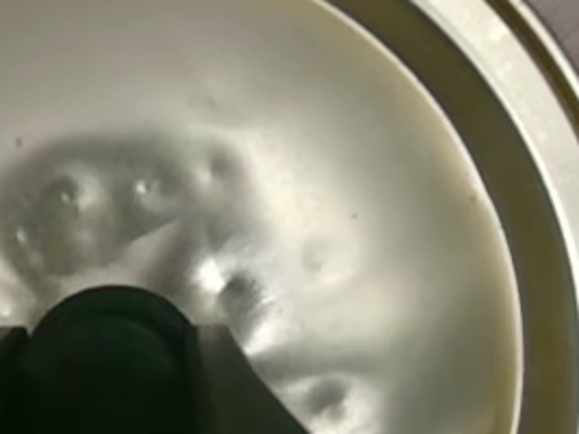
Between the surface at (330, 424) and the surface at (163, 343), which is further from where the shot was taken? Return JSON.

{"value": "surface at (330, 424)"}

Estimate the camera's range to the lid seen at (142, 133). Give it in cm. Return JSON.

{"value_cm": 13.5}

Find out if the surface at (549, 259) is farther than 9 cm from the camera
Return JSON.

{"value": true}

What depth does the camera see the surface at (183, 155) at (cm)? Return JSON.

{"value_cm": 13.7}

